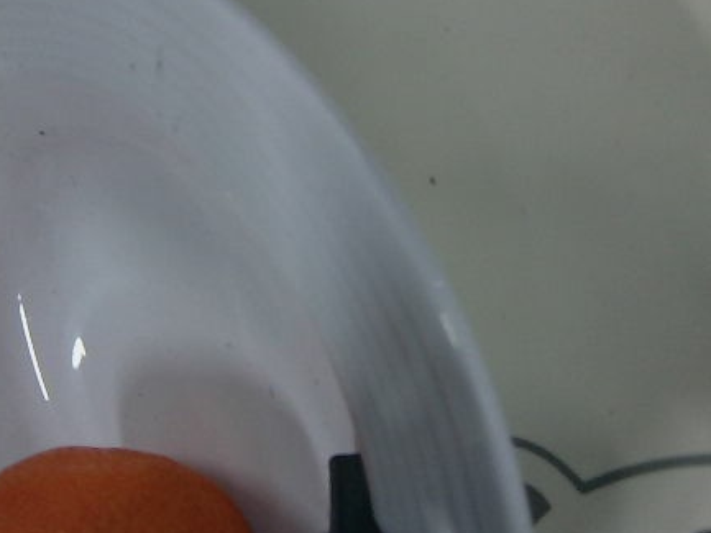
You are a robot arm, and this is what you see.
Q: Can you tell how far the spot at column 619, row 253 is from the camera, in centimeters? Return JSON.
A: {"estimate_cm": 14.9}
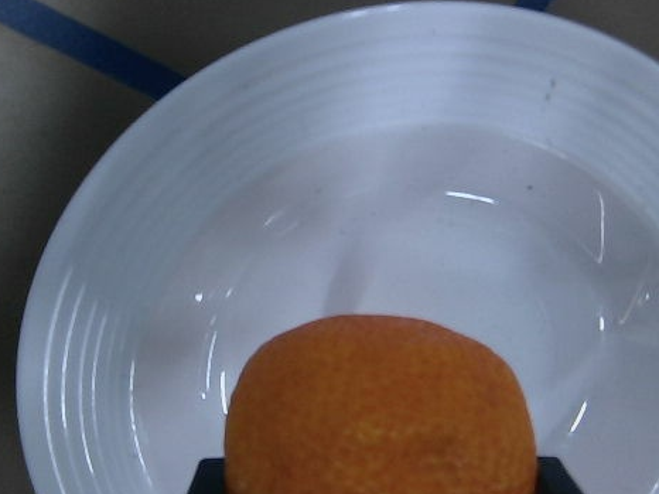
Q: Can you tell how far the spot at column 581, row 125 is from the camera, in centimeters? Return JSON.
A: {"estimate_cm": 16.7}
